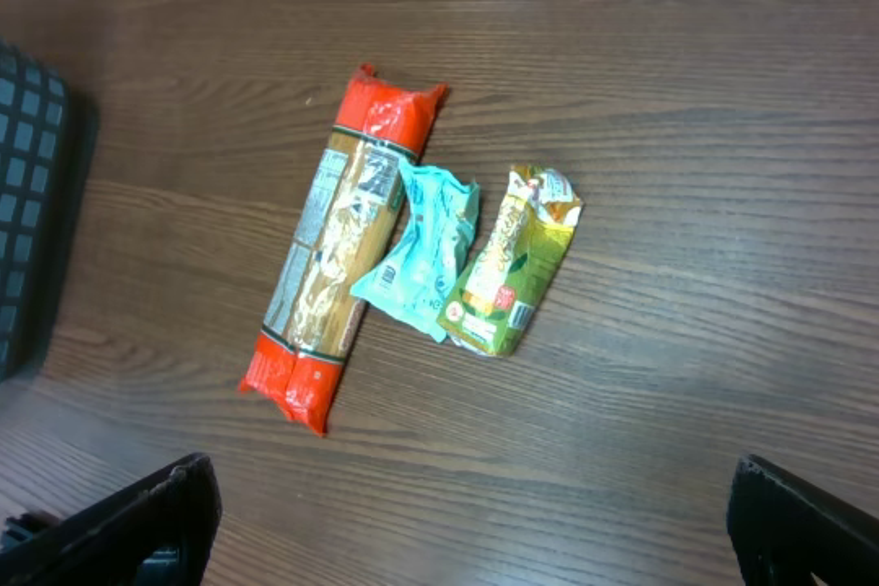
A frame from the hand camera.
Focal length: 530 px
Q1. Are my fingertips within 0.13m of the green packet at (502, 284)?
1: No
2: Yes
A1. 1

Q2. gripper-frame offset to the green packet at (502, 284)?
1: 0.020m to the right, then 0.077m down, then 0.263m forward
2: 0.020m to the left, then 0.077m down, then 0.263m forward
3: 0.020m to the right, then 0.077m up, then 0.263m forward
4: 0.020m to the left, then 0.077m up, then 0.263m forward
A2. 1

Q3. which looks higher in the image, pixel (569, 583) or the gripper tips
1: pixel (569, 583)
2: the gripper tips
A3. 2

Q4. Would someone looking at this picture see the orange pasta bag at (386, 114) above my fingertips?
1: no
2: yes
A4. 2

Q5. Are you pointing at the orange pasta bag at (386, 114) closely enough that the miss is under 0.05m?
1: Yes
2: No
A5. 2

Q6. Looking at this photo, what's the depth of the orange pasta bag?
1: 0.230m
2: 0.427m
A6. 2

